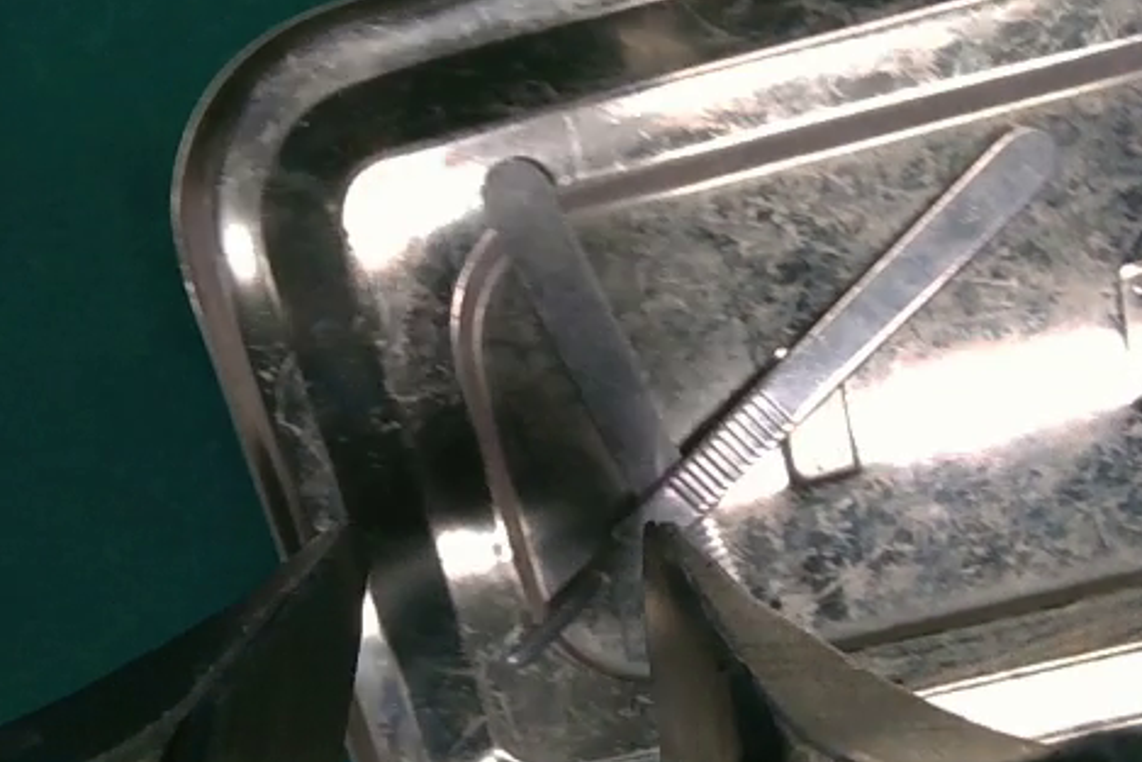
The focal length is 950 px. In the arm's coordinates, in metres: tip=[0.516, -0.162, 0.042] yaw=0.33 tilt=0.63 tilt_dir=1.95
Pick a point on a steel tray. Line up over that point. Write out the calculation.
Steel tray: pixel (1048, 510)
Going straight down, the gripper lands at: (515, 490)
Offset right in the picture ≈ 0.095 m
Offset up in the picture ≈ -0.003 m
Picture right, in the arm's axes = (cos(yaw), sin(yaw)) = (cos(0.33), sin(0.33)) = (0.946, 0.324)
Picture up, in the arm's axes = (-sin(yaw), cos(yaw)) = (-0.324, 0.946)
Move = offset right · picture right + offset up · picture up = 0.095 · (0.946, 0.324) + (-0.003) · (-0.324, 0.946) = (0.091, 0.028) m
Target = tip + move = (0.516, -0.162) + (0.091, 0.028) = (0.607, -0.134) m
Distance to move = √(0.091² + 0.028²) = 0.095 m
Lined up to begin with (within 0.02 m)? 0.095 ≥ 0.02, so no
